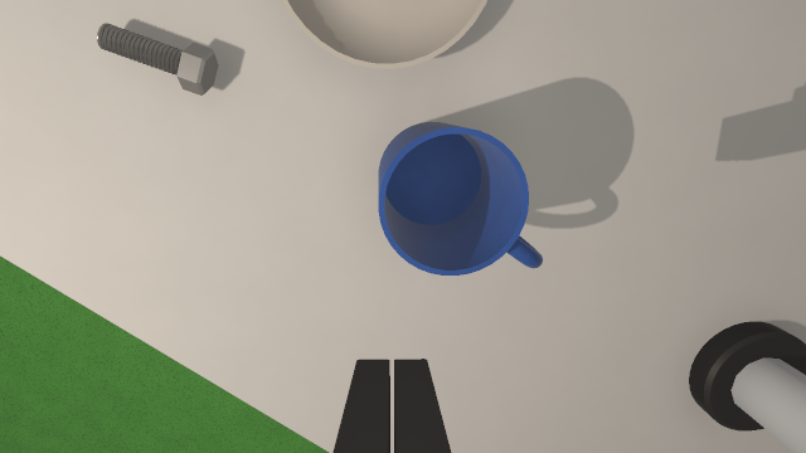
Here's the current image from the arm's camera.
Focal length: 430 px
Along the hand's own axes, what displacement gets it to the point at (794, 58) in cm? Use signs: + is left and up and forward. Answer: (-27.4, +10.7, +21.2)
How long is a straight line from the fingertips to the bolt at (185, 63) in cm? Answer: 23.4
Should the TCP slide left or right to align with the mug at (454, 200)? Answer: right
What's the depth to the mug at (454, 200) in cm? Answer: 30.5
